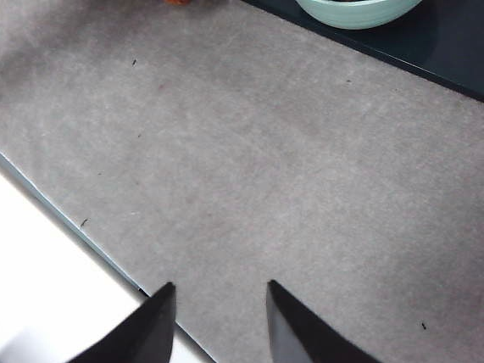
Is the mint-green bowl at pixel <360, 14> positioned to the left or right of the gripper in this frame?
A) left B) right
B
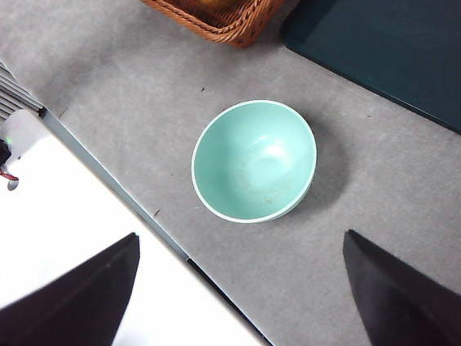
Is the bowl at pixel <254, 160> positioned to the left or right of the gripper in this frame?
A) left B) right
B
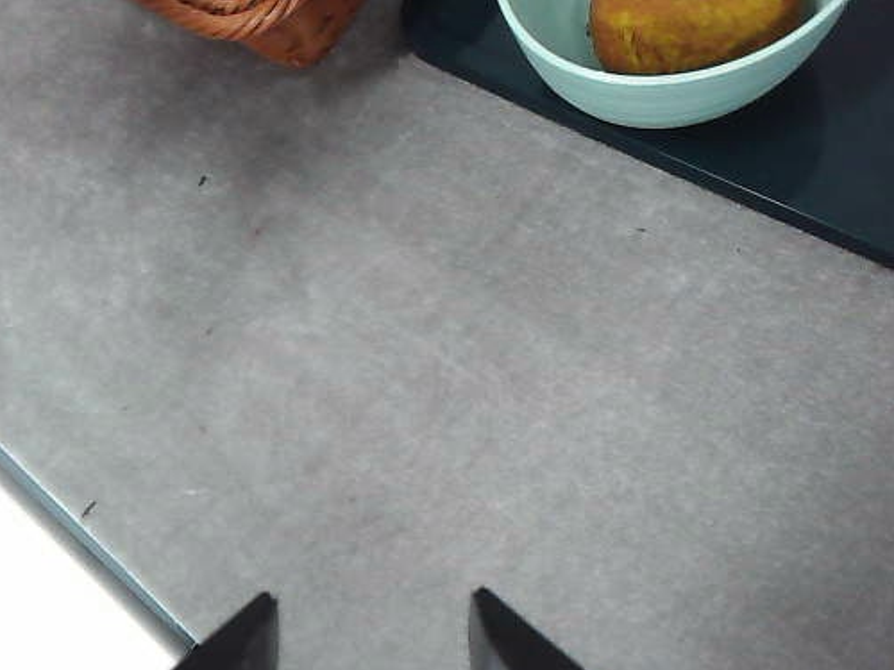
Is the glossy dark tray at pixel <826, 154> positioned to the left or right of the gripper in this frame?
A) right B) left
A
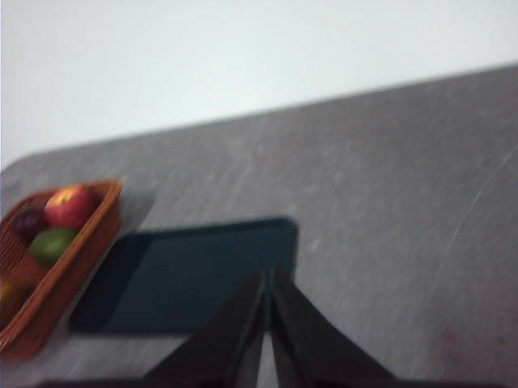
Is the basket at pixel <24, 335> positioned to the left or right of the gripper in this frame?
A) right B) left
B
